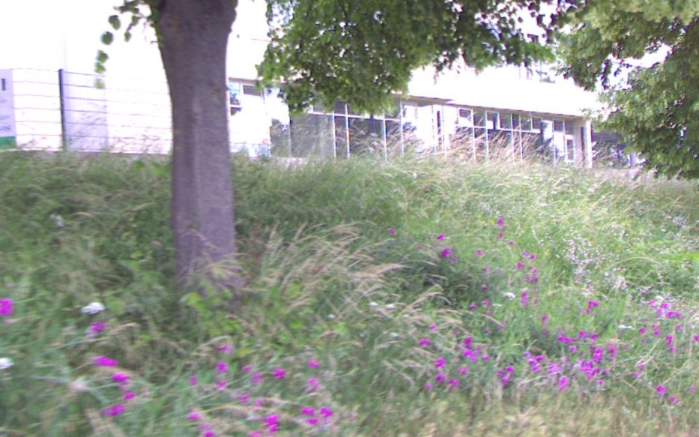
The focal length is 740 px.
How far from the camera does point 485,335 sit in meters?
6.03

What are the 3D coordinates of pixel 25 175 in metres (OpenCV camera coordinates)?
(-3.04, -0.40, 6.72)

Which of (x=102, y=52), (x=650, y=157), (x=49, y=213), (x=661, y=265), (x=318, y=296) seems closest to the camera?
(x=102, y=52)

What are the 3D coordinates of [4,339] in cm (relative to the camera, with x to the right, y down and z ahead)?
(-208, 70, 428)

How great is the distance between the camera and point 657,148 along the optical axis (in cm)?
1517

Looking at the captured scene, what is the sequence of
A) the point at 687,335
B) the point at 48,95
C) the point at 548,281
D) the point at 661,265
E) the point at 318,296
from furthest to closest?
the point at 48,95, the point at 661,265, the point at 548,281, the point at 687,335, the point at 318,296

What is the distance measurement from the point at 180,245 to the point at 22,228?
1.44m

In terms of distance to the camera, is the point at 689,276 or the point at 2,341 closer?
the point at 2,341

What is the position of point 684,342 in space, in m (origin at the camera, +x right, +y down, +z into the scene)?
(2.99, 1.08, 7.04)

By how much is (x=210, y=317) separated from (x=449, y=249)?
3.35m

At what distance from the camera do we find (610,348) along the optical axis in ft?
20.3

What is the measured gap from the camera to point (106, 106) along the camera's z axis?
7.14 m

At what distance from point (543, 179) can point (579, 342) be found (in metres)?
7.54

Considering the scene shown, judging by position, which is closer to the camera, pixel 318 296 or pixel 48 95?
pixel 318 296

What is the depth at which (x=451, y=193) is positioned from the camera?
1056 centimetres

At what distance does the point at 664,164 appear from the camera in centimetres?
1619

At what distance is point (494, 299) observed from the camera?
7514 mm

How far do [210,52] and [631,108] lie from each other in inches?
446

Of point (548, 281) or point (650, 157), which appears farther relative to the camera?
point (650, 157)

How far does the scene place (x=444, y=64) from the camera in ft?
22.3

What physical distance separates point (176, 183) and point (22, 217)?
78.6 inches

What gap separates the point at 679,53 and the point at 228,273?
12.6 meters

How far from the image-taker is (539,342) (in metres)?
6.36
